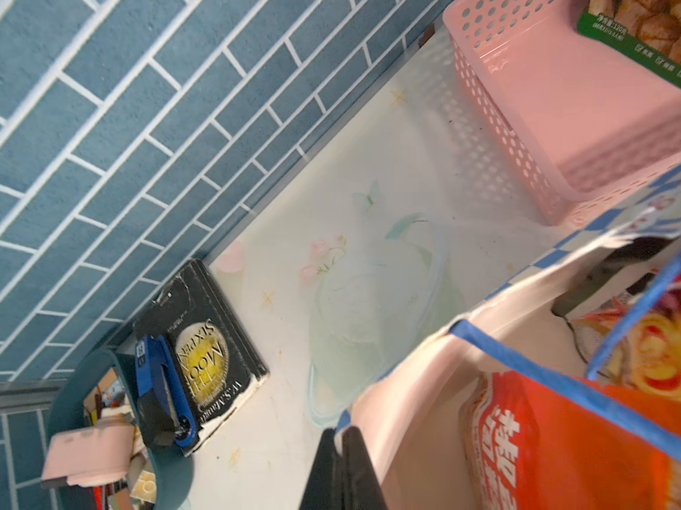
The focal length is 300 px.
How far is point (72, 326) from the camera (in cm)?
45.1
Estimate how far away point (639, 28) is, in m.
0.303
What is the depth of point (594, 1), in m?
0.324
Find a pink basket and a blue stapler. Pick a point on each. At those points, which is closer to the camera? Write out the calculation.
Pink basket: at (594, 126), depth ~ 32.6 cm
Blue stapler: at (166, 411), depth ~ 36.9 cm
Comparison: 32.6 < 36.9
Answer: pink basket
